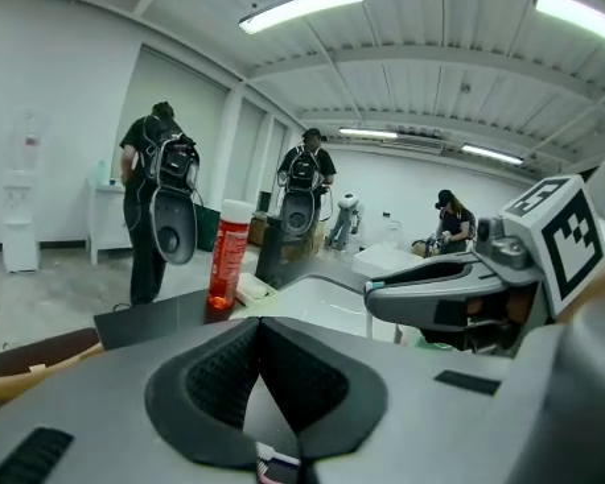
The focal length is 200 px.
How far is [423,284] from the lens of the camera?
0.149 meters

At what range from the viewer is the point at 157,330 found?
253mm

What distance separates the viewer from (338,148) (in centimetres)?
484.9

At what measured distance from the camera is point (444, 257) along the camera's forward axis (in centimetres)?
18.6

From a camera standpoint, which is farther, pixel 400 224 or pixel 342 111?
pixel 400 224

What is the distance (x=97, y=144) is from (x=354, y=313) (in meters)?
2.642

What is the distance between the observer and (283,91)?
3109 mm

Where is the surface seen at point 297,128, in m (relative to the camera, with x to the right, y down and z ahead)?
(-0.028, -2.689, 4.321)

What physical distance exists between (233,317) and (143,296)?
1.253 meters

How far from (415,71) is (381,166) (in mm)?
2618

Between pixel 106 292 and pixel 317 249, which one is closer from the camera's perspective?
pixel 106 292

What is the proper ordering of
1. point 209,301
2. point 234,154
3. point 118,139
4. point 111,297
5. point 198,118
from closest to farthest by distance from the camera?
point 209,301 → point 111,297 → point 118,139 → point 198,118 → point 234,154

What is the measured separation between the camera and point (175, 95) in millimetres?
1883

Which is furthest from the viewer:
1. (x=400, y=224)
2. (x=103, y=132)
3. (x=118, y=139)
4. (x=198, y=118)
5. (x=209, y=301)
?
(x=400, y=224)

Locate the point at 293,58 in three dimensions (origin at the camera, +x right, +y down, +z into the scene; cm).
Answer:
(0.5, -251.0, 211.0)

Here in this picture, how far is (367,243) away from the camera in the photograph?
4.918 meters

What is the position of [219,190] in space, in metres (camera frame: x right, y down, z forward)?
(-1.332, -0.838, 2.983)

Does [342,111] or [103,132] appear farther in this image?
[342,111]

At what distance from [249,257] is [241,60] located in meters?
3.020

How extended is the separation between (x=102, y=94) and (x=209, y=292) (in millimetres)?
2547

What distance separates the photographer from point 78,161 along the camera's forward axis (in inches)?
44.27

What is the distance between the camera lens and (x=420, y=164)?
4.142 metres

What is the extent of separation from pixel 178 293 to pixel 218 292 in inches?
58.26
